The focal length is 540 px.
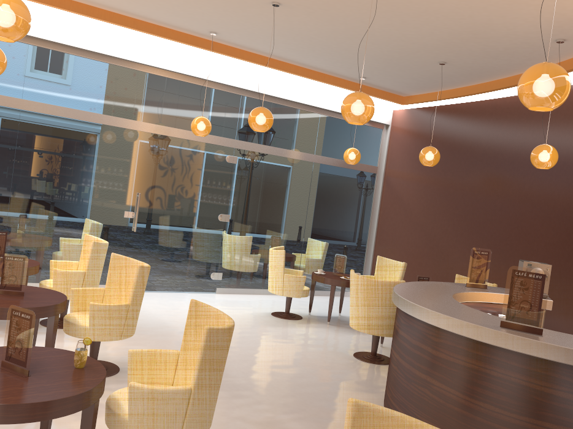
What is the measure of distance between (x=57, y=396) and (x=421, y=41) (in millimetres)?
6074

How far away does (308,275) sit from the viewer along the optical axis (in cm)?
1026

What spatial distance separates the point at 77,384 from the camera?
9.14 ft

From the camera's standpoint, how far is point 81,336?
4657 millimetres

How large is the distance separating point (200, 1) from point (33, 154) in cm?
321

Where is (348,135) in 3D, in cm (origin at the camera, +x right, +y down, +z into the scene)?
(120, -152, 1044)

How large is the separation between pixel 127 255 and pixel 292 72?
3.99 metres

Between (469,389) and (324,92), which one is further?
(324,92)

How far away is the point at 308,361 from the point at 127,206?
3957 millimetres

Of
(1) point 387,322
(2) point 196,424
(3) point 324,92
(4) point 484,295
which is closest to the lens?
(2) point 196,424

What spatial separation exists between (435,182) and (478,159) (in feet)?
3.34

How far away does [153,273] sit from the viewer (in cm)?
869

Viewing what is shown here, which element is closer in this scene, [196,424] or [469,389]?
[196,424]

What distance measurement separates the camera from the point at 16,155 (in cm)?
752

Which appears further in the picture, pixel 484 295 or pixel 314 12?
pixel 314 12

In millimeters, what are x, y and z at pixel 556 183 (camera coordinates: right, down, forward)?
(3686, -423, 7378)

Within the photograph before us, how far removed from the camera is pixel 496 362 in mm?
3497

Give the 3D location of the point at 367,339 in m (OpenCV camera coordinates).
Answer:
(1.10, 1.71, 7.44)

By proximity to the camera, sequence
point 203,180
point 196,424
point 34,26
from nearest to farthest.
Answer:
point 196,424 → point 34,26 → point 203,180

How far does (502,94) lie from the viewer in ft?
28.4

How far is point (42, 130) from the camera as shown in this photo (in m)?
7.66

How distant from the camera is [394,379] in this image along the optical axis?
4411mm

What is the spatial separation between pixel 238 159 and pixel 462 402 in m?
6.37
